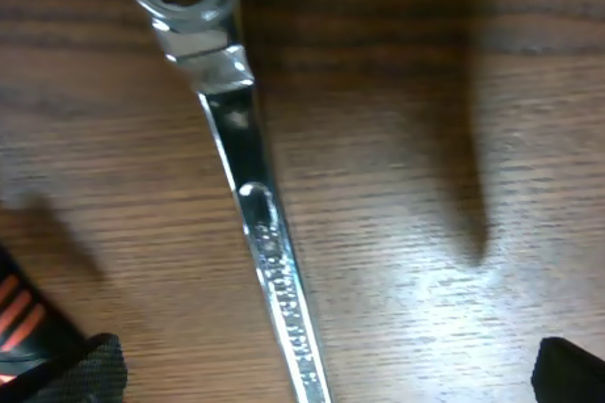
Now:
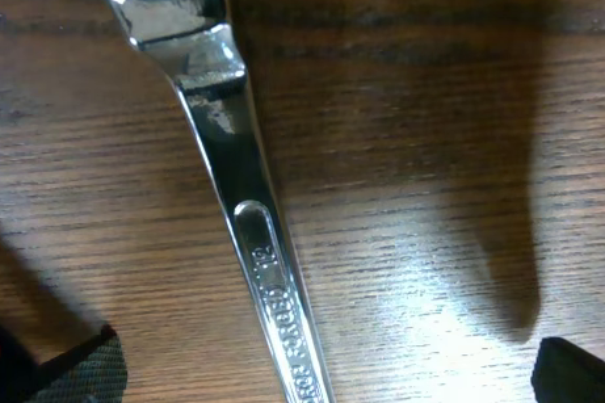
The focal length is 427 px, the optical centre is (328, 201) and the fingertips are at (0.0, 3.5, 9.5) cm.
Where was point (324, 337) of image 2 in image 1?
[316, 305]
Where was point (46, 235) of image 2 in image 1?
[90, 212]
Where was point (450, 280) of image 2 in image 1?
[421, 255]
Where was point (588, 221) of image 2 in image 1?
[534, 205]
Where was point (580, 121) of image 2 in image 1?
[521, 122]
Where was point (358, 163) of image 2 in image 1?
[341, 154]
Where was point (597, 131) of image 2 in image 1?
[535, 131]
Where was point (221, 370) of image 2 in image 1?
[227, 334]
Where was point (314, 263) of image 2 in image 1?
[306, 238]
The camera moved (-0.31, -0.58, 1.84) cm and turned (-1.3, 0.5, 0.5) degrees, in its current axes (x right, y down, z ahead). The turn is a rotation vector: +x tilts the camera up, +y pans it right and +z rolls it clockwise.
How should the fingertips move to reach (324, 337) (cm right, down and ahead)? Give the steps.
Same point in image 1: (316, 305)
Lens distortion: small
Corrected for the turn = (316, 305) rotated by (1.3, -0.5, -0.5) degrees = (313, 295)
Shift in y = 295 − 337 = -42 px
Pixels from centre = 295 − 201 = 94 px
Depth = (focal length × move down − pixels from centre × move ahead) / shift = (427 × (-0.58) − 94 × 1.84) / (-42) = (-247.66 − 172.96) / (-42) = -420.62 / (-42) = 10.0 cm
Right of the camera = (x − centre x) × depth / focal length = (324 − 328) × 10.0 / 427 = -0.1 cm
Down from the camera = (y − centre y) × depth / focal length = (337 − 201) × 10.0 / 427 = 3.2 cm
From the fingertips = (right, down, depth) − fingertips = (-0.1, 3.2, 10.0) − (0.0, 3.5, 9.5) = (-0.1, -0.3, 0.5) cm
Between the fingers? maybe
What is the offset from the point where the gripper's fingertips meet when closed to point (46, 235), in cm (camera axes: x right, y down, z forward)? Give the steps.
Same point in image 1: (90, 212)
Lens distortion: small
Corrected for the turn = (90, 212) rotated by (1.3, -0.5, -0.5) degrees = (85, 204)
Shift in x = 85 − 46 = 39 px
Pixels from centre = 85 − 328 = -243 px
Depth = (focal length × move right − pixels from centre × move ahead) / shift = (427 × (-0.31) − (-243) × 1.84) / 39 = (-132.37 − (-447.12)) / 39 = 314.75 / 39 = 8.1 cm
Right of the camera = (x − centre x) × depth / focal length = (46 − 328) × 8.1 / 427 = -5.3 cm
Down from the camera = (y − centre y) × depth / focal length = (235 − 201) × 8.1 / 427 = 0.6 cm
From the fingertips = (right, down, depth) − fingertips = (-5.3, 0.6, 8.1) − (0.0, 3.5, 9.5) = (-5.3, -2.9, -1.4) cm
Between the fingers? no
